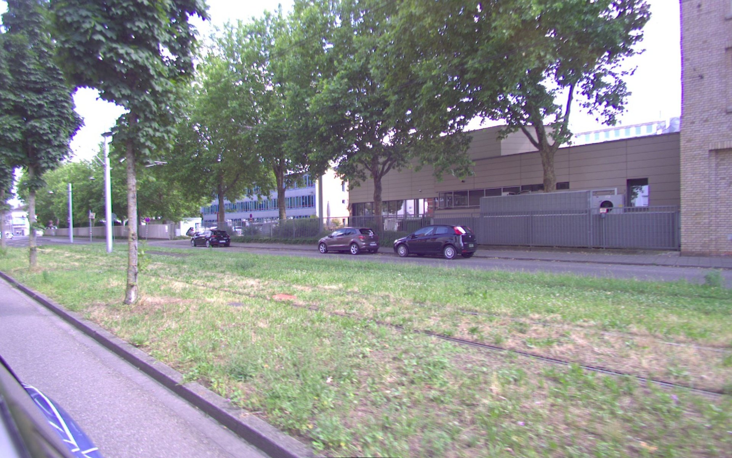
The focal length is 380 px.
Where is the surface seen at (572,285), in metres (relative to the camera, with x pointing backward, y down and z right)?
(-8.55, 1.26, 4.76)

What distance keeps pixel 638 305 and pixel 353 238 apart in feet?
48.5

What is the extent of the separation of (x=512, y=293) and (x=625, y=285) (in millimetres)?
2742

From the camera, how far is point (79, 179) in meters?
54.3

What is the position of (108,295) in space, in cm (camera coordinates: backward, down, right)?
(-837, 144, -553)

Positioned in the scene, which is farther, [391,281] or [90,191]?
[90,191]

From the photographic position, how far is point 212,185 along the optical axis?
37134 millimetres

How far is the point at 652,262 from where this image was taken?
13089 mm

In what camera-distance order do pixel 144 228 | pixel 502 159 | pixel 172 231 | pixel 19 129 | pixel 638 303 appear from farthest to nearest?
pixel 144 228 > pixel 172 231 > pixel 502 159 > pixel 19 129 > pixel 638 303

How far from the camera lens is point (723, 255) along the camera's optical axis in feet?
45.7

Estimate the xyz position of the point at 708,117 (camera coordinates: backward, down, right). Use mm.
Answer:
(-13941, -3923, 12752)

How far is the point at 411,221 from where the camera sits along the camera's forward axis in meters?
26.6

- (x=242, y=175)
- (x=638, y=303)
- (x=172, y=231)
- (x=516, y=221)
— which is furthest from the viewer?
(x=172, y=231)

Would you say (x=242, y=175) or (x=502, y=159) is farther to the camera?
(x=242, y=175)

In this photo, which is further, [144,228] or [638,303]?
[144,228]

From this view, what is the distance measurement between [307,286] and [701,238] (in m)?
14.8

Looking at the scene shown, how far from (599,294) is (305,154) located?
2158 cm

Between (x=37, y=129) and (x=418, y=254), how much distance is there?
1511 cm

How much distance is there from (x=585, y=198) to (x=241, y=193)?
119 ft

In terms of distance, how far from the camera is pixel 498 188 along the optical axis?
22.6 m

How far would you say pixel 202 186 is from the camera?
42346mm

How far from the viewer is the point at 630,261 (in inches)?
535

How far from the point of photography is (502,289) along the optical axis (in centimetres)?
817
